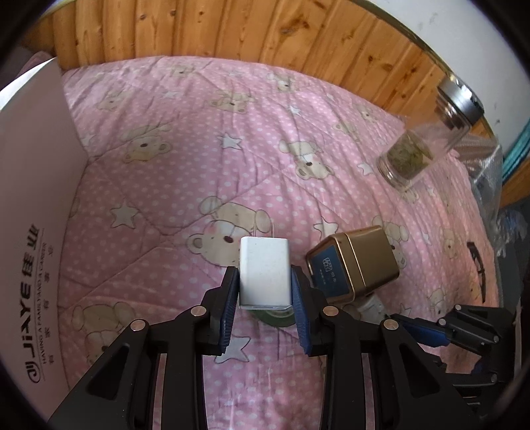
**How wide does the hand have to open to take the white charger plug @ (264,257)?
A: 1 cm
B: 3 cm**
B: 3 cm

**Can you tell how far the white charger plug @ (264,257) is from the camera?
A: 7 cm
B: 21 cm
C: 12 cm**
C: 12 cm

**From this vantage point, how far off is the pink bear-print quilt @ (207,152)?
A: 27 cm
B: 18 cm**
B: 18 cm

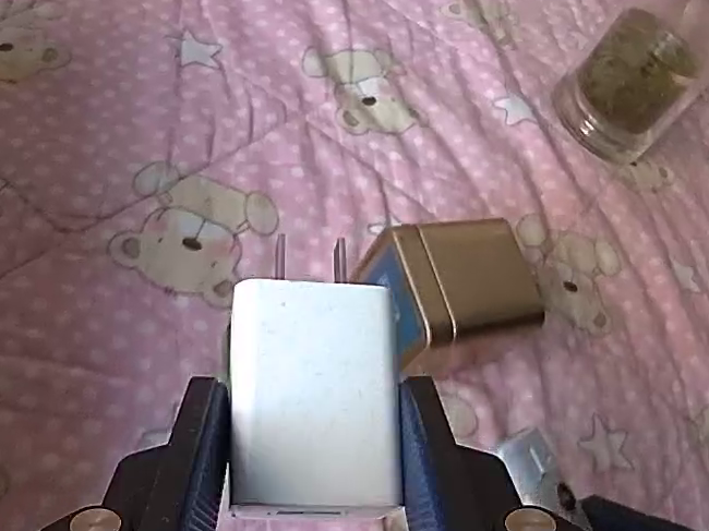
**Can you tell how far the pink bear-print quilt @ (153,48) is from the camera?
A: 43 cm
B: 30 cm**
B: 30 cm

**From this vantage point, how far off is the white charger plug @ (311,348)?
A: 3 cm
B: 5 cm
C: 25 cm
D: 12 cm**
D: 12 cm

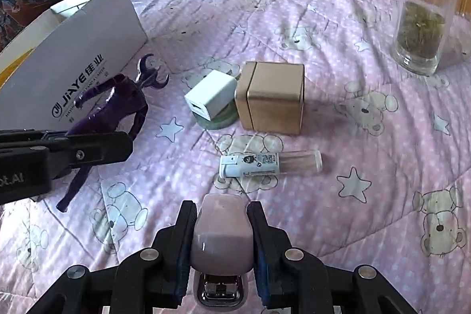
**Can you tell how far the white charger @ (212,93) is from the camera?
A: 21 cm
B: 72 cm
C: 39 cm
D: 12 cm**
A: 21 cm

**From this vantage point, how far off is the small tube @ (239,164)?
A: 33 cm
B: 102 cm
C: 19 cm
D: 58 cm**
C: 19 cm

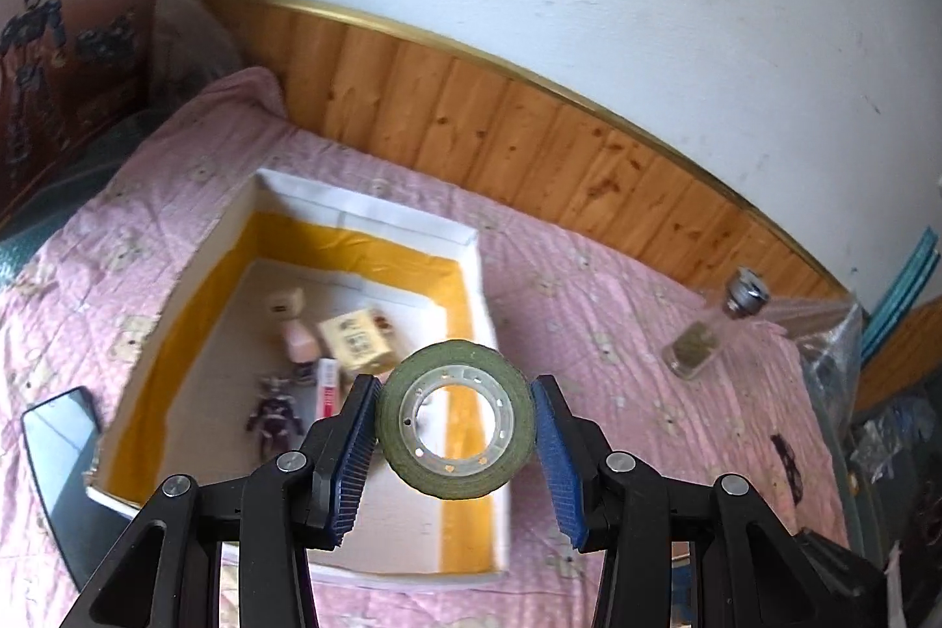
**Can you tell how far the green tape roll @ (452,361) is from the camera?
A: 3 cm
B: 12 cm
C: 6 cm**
B: 12 cm

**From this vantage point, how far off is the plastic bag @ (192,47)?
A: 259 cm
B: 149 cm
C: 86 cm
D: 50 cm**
D: 50 cm

